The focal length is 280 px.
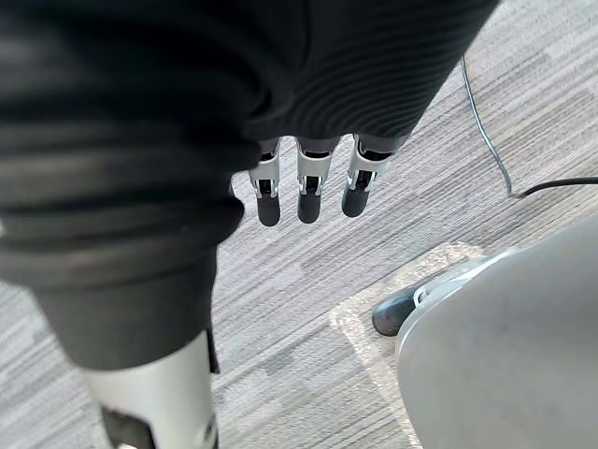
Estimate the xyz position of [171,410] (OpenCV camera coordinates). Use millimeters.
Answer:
(-26, 39, 63)

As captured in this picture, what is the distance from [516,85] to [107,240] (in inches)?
28.77

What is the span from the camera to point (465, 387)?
14.1 cm

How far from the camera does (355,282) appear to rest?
56.6 centimetres

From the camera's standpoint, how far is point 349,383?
0.54 metres

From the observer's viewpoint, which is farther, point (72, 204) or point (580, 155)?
point (580, 155)

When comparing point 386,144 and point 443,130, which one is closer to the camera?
point 386,144

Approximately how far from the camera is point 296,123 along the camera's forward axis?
2.65 inches

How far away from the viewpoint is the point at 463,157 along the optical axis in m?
0.54

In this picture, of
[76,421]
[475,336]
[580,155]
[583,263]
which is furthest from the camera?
[76,421]

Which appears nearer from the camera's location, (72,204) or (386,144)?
(72,204)

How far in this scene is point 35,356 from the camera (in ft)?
2.64

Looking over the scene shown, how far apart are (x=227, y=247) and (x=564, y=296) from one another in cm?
62.3

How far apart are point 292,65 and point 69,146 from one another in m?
0.04

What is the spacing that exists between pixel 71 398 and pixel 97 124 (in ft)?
3.27

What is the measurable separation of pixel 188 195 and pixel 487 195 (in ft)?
2.00

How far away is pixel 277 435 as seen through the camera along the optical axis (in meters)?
0.57

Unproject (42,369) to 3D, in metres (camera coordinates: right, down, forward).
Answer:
(-0.694, 0.376, 0.787)

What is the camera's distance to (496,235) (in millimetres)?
509

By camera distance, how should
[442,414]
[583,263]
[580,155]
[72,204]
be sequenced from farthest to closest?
[580,155]
[442,414]
[583,263]
[72,204]

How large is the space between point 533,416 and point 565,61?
0.71 metres

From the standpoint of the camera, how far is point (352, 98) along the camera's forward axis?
0.06m

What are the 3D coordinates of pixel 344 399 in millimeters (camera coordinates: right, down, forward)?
(103, 313, 542)
